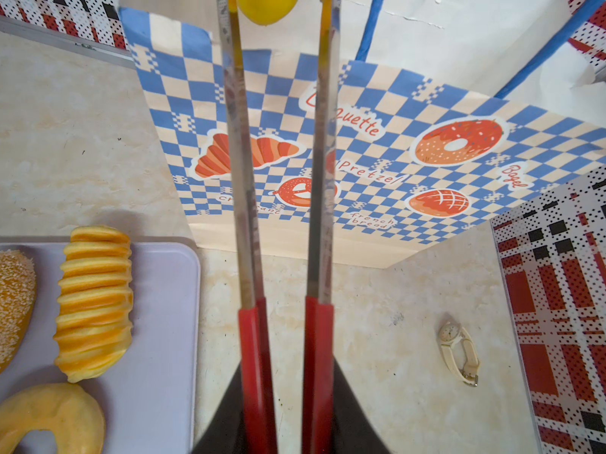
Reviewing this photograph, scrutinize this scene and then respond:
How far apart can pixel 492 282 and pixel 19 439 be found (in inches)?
24.08

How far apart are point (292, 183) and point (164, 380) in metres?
0.245

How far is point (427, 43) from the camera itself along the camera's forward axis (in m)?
0.244

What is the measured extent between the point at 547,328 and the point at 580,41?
0.401 metres

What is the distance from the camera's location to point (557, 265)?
1.440 ft

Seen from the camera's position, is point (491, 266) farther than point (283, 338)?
Yes

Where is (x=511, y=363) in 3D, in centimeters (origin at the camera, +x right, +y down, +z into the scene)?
(30.3, 18.7, 39.6)

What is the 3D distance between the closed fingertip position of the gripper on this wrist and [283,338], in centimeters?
24.0

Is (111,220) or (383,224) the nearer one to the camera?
(383,224)

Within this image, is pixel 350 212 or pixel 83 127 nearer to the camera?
pixel 350 212

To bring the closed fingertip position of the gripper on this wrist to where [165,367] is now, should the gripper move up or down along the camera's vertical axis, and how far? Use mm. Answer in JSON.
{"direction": "down", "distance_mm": 96}

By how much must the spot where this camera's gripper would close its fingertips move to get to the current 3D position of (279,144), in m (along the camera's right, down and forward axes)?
(-0.007, -0.095, 0.058)

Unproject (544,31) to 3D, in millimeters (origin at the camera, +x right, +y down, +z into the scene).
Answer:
(189, -145, 210)

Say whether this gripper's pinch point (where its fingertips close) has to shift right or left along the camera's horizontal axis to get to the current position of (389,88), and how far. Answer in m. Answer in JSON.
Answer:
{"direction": "right", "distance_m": 0.047}

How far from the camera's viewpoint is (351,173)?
0.602 ft

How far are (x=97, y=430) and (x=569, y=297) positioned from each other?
629 mm

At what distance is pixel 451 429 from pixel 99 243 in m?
0.468

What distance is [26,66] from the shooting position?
0.350m

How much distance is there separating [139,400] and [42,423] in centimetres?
7.4

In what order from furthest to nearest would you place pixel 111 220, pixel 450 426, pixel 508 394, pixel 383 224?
pixel 508 394 → pixel 450 426 → pixel 111 220 → pixel 383 224

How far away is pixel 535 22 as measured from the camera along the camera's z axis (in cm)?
21.8

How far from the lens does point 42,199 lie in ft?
0.972

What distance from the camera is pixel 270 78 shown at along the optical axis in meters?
0.111

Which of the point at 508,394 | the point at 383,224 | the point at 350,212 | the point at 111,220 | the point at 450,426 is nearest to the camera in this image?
the point at 350,212

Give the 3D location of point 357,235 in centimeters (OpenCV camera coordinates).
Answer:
(5.9, 0.8, 28.6)

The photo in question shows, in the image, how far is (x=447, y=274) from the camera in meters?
0.423

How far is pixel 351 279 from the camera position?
37.4 centimetres
